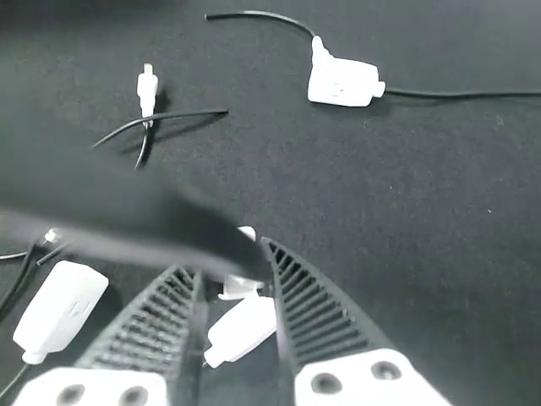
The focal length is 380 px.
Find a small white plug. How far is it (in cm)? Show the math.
Location: (248, 323)
Edge pixels: (226, 313), (253, 347)
Size in pixels = √((253 − 226)² + (347 − 313)²) = 43 px
Actual size ≈ 2.3 cm
Depth = focal length × actual size / size in pixels = 380 × 2.3 / 43 = 20.3 cm
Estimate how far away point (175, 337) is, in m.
0.088
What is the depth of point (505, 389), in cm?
20.4
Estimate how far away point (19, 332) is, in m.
0.205
